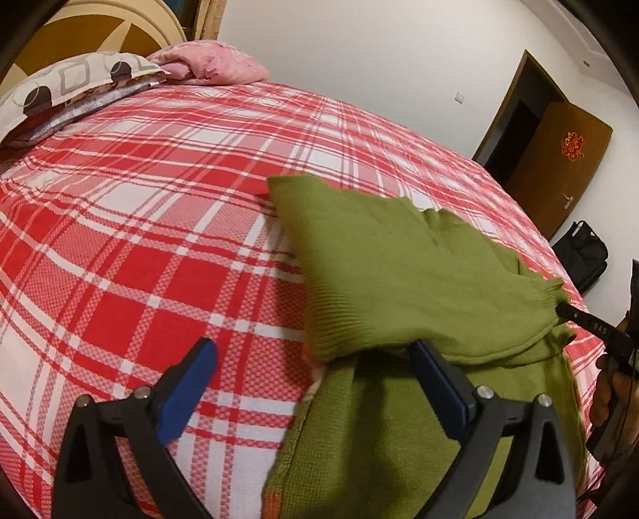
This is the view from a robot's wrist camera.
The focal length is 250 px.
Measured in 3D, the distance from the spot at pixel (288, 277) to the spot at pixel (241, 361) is 64 mm.
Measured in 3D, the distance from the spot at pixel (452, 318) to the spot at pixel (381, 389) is 73 mm.
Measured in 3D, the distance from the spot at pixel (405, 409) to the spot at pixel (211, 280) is 132 mm.
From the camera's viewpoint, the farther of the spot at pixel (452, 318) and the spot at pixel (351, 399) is the spot at pixel (452, 318).
